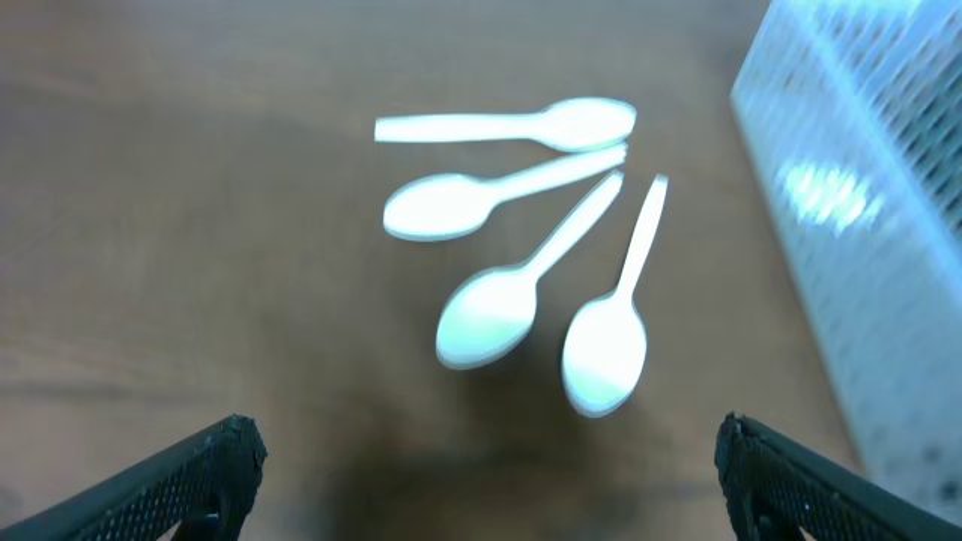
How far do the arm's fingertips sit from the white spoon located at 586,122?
About 11.2 inches.
